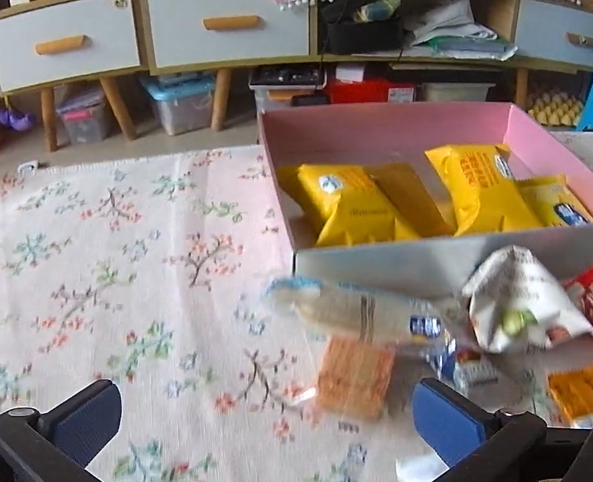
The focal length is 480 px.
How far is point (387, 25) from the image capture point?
1048mm

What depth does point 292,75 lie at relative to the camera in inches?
44.33

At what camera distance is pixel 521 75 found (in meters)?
1.21

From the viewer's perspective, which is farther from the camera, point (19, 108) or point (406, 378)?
point (19, 108)

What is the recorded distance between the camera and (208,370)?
249 millimetres

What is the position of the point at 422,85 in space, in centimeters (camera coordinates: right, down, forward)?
(33.6, -41.3, 119.5)

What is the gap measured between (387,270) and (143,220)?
0.20 metres

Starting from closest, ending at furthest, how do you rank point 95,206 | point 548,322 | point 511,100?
point 548,322, point 95,206, point 511,100

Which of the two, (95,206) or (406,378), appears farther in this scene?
(95,206)

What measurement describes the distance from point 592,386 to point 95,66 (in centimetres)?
111.2

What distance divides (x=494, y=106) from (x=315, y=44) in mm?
737

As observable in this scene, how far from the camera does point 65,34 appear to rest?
0.93 m

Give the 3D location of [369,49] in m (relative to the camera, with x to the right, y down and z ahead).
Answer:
(0.178, -0.462, 1.081)

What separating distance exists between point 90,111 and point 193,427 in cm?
109.3

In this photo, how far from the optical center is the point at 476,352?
0.23m

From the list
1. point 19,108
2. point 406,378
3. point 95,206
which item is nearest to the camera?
point 406,378

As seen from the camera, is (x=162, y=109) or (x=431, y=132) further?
(x=162, y=109)

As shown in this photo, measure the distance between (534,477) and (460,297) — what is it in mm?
204

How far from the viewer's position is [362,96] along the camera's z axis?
1.16 m

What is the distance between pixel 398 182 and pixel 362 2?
81.7 centimetres

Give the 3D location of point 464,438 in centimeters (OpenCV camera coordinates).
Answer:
(4.0, 4.6, 10.1)

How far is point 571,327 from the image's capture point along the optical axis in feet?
0.67

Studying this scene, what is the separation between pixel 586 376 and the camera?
0.22m
